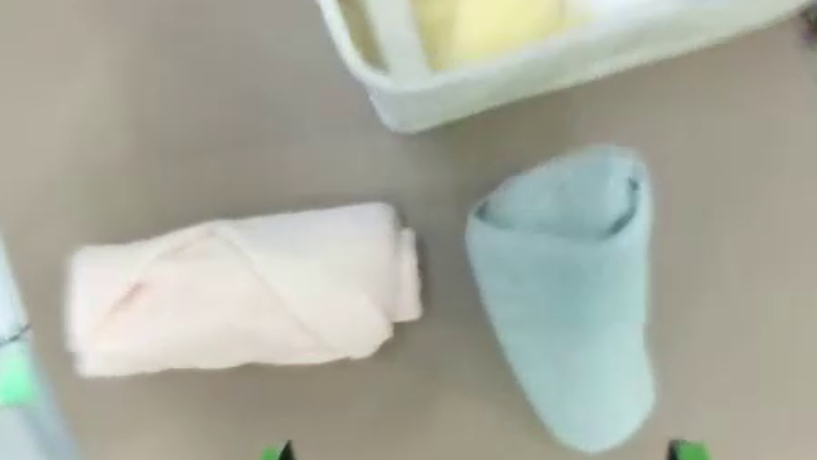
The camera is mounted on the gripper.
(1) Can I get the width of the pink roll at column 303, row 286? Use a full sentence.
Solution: Width-wise, the pink roll at column 303, row 286 comes in at 0.080 m.
